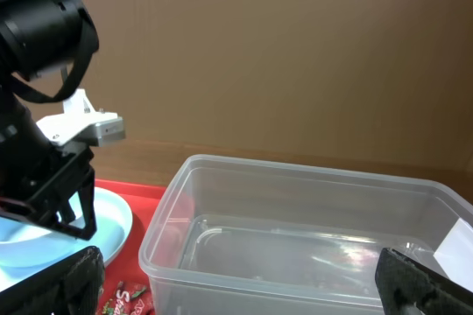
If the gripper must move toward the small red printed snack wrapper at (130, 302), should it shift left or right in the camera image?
Left.
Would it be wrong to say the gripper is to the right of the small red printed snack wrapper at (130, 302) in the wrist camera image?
No.
